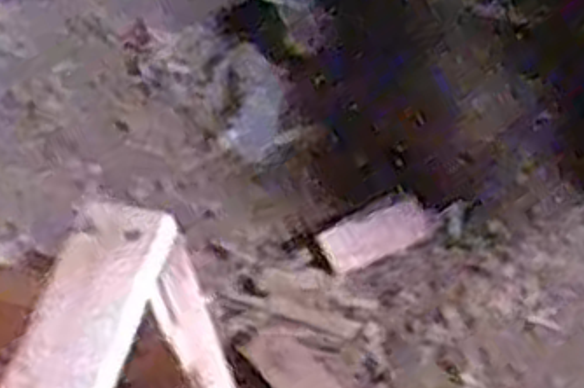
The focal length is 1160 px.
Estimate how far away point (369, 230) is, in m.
0.863
